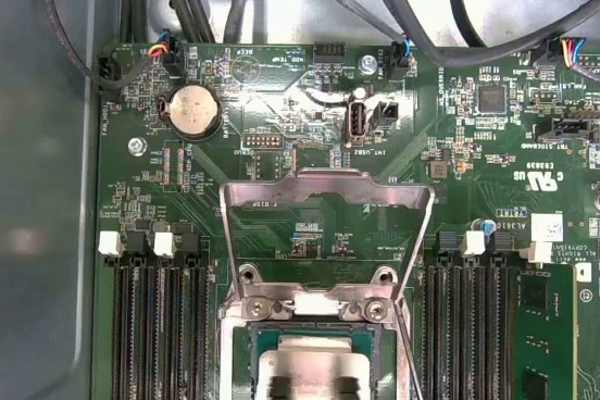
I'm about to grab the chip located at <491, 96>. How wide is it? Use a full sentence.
The chip located at <491, 96> is approximately 1.2 cm in width.
